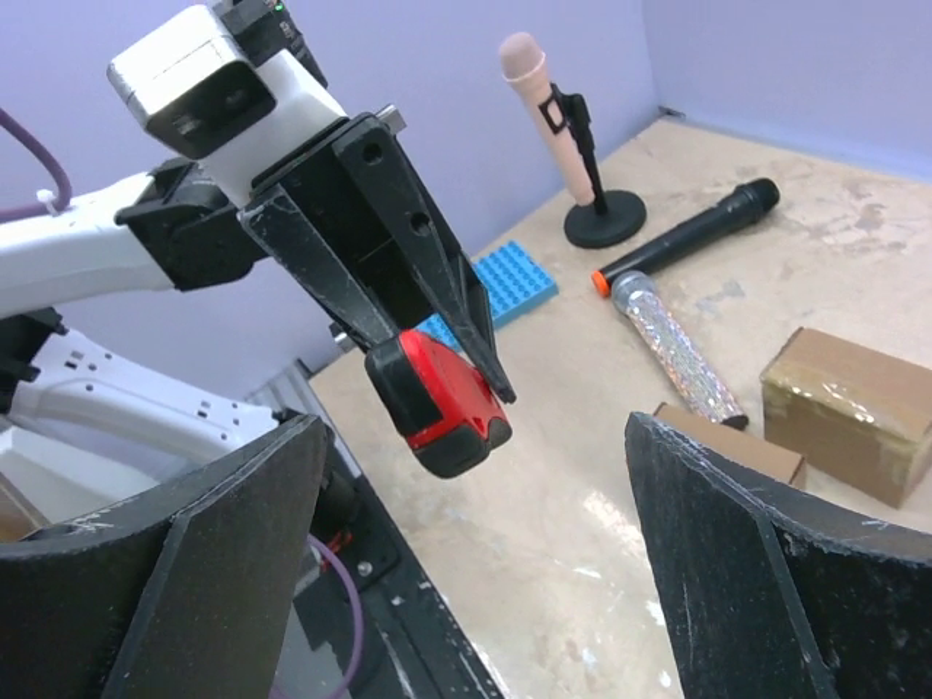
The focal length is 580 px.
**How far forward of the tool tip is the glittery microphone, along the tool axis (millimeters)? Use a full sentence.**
The along-axis distance from the fingertips to the glittery microphone works out to 249 mm.

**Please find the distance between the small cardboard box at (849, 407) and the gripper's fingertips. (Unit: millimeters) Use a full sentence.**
Right now, the small cardboard box at (849, 407) is 371 mm from the gripper tips.

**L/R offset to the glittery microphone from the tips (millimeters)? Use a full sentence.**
The left/right gap between the gripper fingers and the glittery microphone measures 210 mm right.

